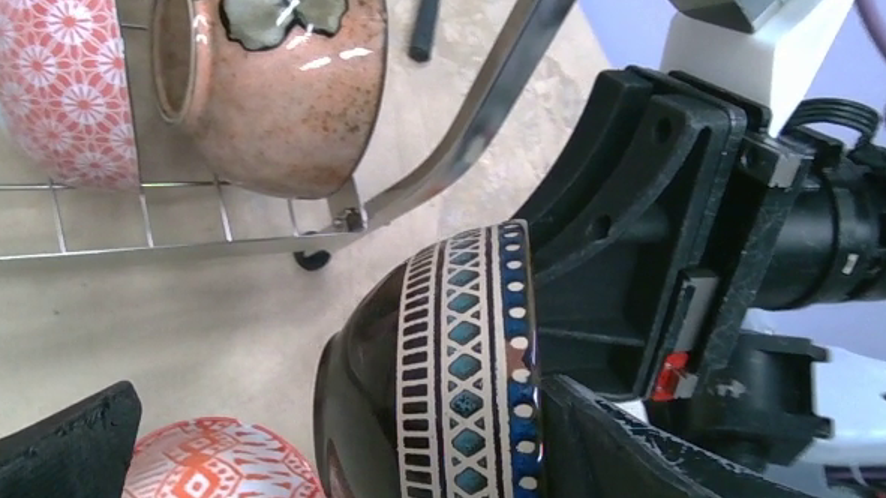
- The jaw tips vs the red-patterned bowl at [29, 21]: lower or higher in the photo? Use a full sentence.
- The jaw tips are lower in the photo.
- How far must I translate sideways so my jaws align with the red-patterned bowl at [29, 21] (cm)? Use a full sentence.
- In the left-right direction, the red-patterned bowl at [29, 21] is displaced from the claw by 10.3 cm left.
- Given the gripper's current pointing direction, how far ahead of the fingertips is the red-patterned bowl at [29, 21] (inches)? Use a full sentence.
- Along the gripper's pointing direction, the red-patterned bowl at [29, 21] lies ahead of the fingertips by 4.6 in.
